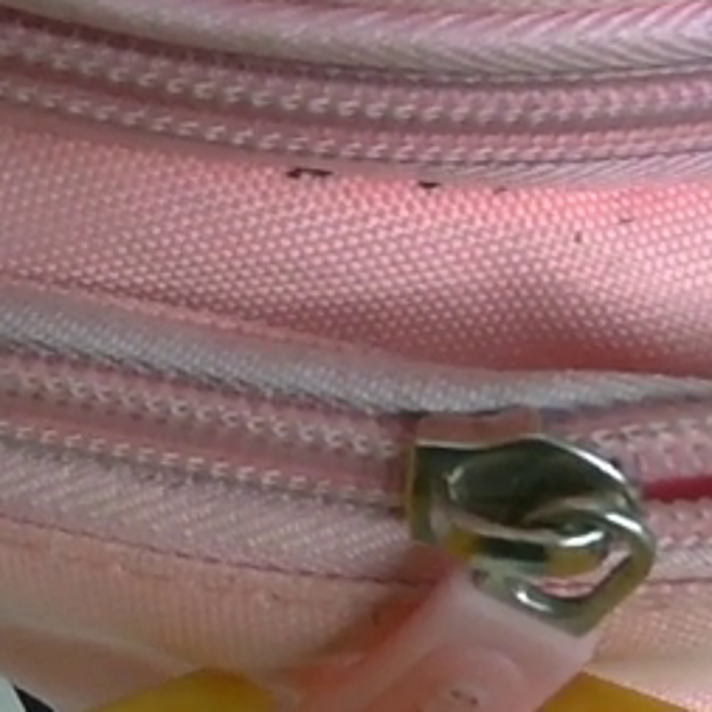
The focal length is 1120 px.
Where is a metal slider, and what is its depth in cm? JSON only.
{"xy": [533, 522], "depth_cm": 6.6}
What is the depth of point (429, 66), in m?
0.064
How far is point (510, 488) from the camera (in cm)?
6.6
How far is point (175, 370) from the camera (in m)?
0.068
